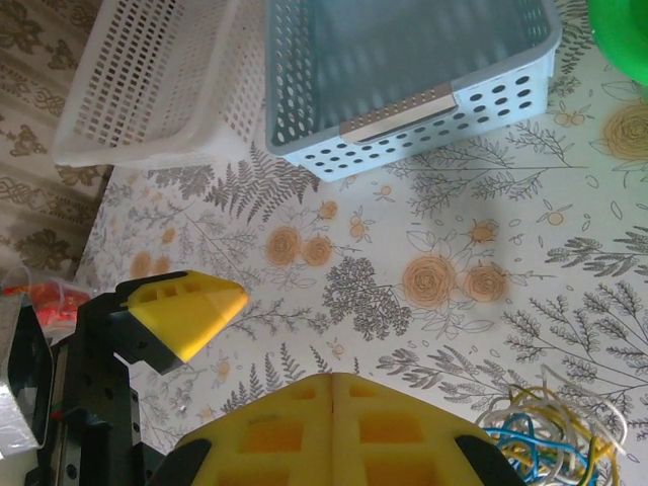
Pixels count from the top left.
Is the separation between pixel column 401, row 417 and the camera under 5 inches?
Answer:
Yes
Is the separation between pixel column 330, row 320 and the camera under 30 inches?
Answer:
Yes
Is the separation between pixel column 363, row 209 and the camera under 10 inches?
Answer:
No
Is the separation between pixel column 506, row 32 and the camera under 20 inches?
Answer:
Yes
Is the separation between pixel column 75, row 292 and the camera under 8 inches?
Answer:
No
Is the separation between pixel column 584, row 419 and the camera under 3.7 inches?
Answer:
No
